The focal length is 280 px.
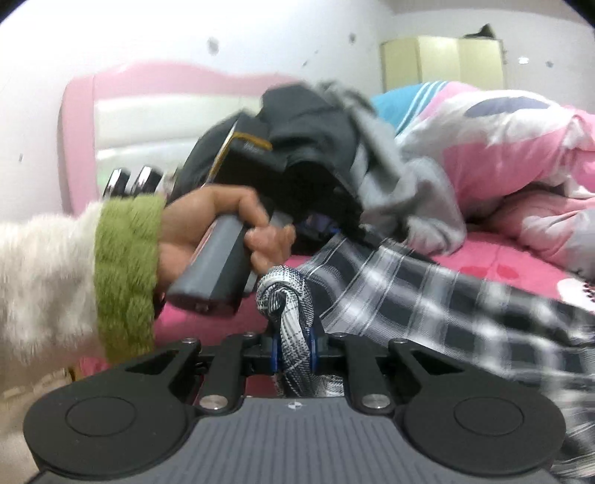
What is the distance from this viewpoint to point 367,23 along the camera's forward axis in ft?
5.297

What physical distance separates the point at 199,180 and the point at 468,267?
41.5 cm

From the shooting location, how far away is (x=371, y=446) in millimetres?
42

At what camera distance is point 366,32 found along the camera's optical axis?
162.4cm

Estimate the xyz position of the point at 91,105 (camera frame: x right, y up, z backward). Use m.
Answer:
(-0.684, 0.502, -0.628)

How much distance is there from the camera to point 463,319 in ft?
0.754

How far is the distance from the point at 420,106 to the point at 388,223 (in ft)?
1.466

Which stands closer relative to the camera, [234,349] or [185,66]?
[234,349]

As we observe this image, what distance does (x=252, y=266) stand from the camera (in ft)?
0.575

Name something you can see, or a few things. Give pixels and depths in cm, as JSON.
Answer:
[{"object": "pink headboard", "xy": [148, 93], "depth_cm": 80.2}, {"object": "wardrobe", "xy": [446, 60], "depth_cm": 146.1}, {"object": "black-and-white plaid shirt", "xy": [427, 293], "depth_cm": 25.3}]

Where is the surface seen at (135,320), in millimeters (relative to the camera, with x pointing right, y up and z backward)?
(-96, -37, -141)

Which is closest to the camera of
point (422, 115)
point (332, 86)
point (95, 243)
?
point (95, 243)

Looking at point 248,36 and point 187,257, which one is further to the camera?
point 248,36

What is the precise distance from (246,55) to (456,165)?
3.745 ft

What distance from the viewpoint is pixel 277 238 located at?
0.625 ft

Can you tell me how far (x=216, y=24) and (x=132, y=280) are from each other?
1337 millimetres

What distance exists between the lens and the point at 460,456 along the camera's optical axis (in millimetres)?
35

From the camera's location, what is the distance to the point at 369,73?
68.39 inches
